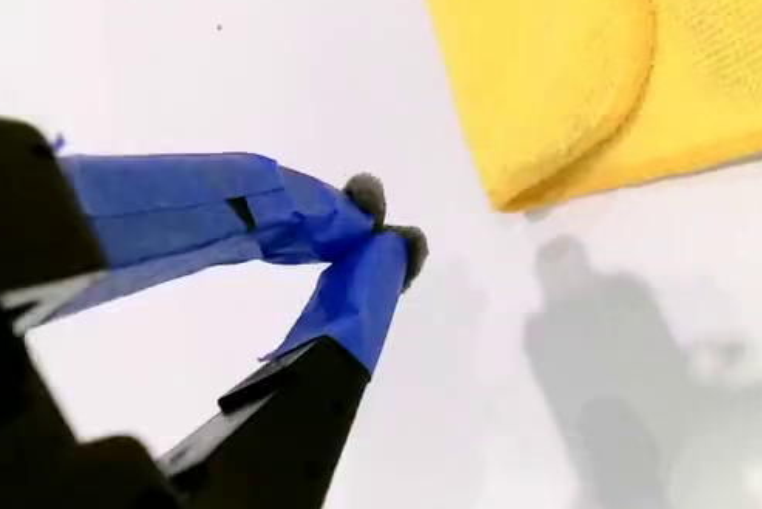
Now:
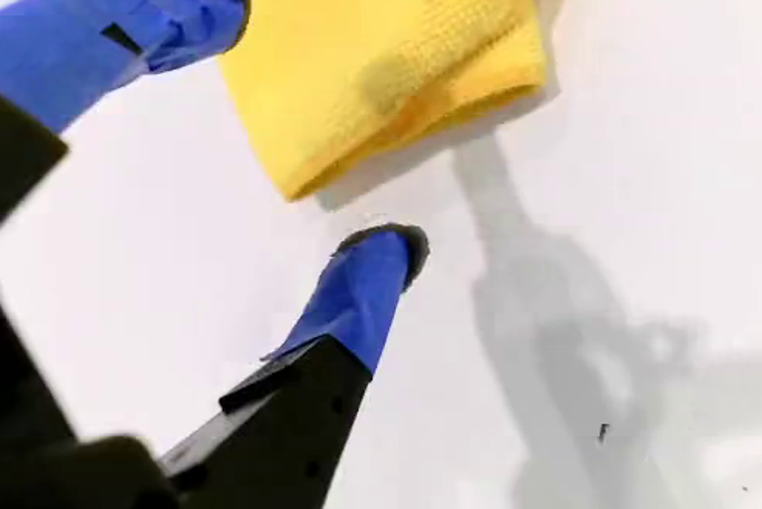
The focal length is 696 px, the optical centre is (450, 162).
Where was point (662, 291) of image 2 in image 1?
out of view
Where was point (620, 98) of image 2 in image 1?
out of view
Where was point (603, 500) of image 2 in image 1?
out of view
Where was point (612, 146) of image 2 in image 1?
out of view
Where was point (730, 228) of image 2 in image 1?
out of view
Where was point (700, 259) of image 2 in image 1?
out of view
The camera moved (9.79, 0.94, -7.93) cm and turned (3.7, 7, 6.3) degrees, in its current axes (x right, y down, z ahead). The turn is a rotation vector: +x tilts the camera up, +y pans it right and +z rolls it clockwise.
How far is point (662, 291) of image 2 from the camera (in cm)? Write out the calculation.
Same point in image 1: out of view, so can't triangulate
Depth ≈ 18.4 cm
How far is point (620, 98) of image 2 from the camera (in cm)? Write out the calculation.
Same point in image 1: out of view, so can't triangulate
Depth ≈ 18.3 cm
